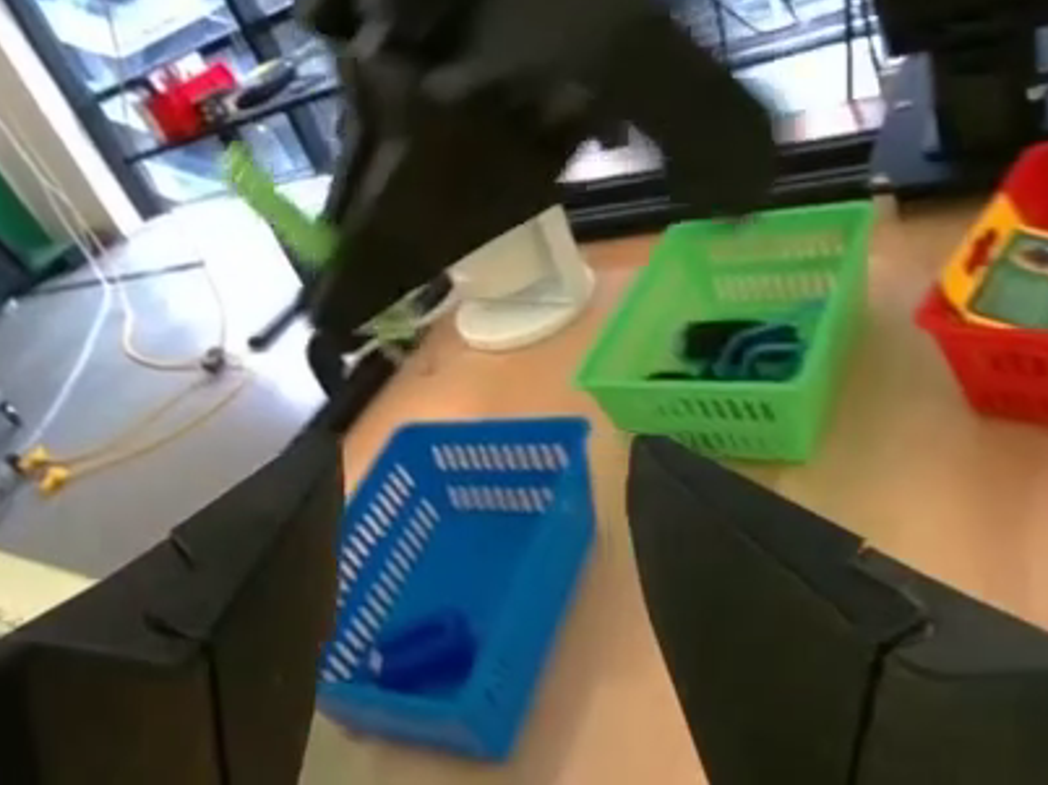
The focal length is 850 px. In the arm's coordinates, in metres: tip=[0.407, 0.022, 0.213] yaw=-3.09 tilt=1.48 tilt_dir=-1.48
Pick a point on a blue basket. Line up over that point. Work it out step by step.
Blue basket: pixel (452, 567)
Where the gripper would land: below the picture
Gap right in the picture ≈ -0.076 m
Gap up in the picture ≈ 0.239 m
Picture right, in the arm's axes = (cos(yaw), sin(yaw)) = (cos(-3.09), sin(-3.09)) = (-0.999, -0.052)
Picture up, in the arm's axes = (-sin(yaw), cos(yaw)) = (0.052, -0.999)
Move = gap right × picture right + gap up × picture up = -0.076 × (-0.999, -0.052) + 0.239 × (0.052, -0.999) = (0.088, -0.235) m
Target = tip + move = (0.407, 0.022) + (0.088, -0.235) = (0.495, -0.213) m
Distance to move = √(0.088² + (-0.235)²) = 0.251 m
Already lined up (within 0.02 m)? 0.251 ≥ 0.02, so no
